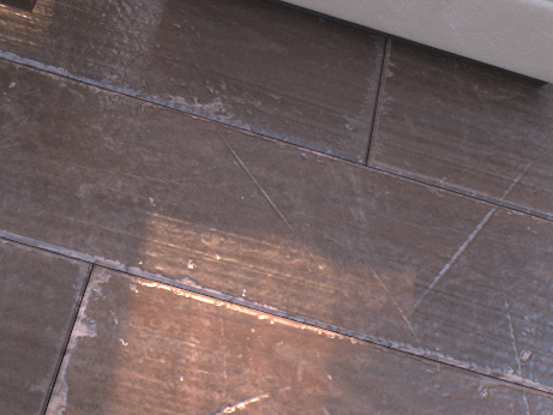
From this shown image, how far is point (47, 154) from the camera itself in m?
1.73

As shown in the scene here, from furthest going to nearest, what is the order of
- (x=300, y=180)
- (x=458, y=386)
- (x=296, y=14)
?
(x=296, y=14) → (x=300, y=180) → (x=458, y=386)

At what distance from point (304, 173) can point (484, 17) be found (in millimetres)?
426

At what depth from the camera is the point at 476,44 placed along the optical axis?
193cm

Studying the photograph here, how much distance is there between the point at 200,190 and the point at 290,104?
249 mm

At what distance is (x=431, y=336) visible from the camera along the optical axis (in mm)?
1735

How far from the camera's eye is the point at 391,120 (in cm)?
192

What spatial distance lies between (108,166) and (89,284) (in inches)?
8.4

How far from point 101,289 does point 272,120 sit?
1.45ft

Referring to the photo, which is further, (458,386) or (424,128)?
(424,128)

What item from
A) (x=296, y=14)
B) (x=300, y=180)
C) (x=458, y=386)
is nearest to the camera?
(x=458, y=386)

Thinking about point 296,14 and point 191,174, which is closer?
point 191,174

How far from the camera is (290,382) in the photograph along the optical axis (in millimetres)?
1642

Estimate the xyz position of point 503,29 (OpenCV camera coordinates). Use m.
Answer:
(0.40, -0.32, 1.88)

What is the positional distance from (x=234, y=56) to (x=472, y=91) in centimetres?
46

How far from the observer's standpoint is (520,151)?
1959mm

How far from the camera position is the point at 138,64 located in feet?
6.08

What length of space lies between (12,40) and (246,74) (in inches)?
16.3

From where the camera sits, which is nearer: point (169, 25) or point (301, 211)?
point (301, 211)

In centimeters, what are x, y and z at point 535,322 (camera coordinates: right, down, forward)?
(43, 19, 179)

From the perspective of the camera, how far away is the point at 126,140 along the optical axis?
69.8 inches

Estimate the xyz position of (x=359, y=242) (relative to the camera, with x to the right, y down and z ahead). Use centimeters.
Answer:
(14, 6, 179)

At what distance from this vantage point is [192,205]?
174 centimetres
